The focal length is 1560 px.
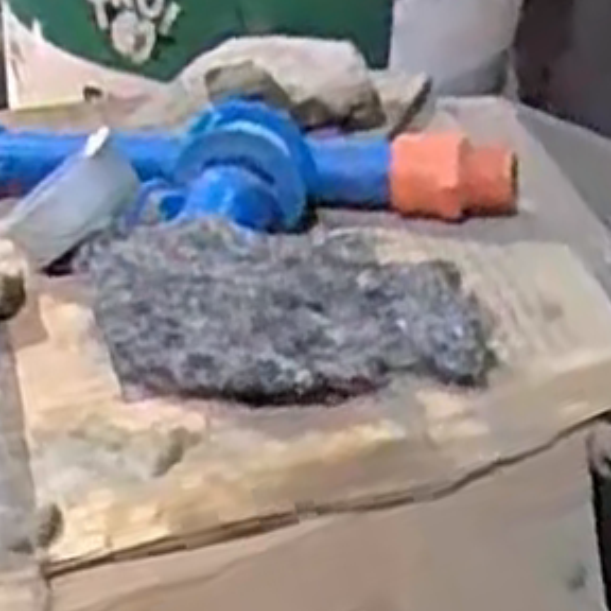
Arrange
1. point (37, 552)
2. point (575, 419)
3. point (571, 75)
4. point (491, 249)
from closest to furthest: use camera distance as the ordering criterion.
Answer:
point (37, 552), point (575, 419), point (491, 249), point (571, 75)

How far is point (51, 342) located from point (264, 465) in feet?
0.295

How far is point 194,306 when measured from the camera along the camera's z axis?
433 mm

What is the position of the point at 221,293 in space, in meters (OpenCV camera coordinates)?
(-0.023, -0.003, 0.432)

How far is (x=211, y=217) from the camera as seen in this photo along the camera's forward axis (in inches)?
17.90

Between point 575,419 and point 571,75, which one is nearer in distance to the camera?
point 575,419

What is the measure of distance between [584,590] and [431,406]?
7.2 cm

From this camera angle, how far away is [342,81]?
534 mm

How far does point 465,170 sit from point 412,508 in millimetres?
116

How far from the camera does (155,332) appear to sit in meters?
0.437

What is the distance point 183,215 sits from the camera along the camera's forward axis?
464 millimetres

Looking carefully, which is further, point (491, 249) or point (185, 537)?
point (491, 249)

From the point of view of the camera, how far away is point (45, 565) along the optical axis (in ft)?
1.249

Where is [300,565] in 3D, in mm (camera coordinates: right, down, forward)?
(-2, 65, 400)

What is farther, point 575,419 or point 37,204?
point 37,204

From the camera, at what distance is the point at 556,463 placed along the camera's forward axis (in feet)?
1.390

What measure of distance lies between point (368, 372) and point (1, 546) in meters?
0.104

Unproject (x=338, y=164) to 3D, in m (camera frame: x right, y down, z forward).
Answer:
(0.010, -0.045, 0.497)

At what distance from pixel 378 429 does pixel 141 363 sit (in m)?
0.072

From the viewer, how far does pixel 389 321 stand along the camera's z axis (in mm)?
419

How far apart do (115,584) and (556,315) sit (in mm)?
151

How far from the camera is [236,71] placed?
536 mm

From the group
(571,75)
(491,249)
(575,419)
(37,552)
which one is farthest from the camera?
(571,75)
